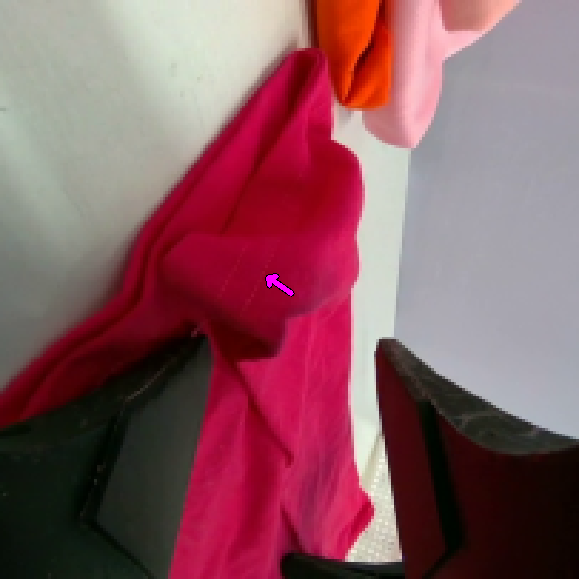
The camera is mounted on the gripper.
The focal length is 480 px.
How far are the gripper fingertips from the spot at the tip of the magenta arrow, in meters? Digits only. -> 0.034
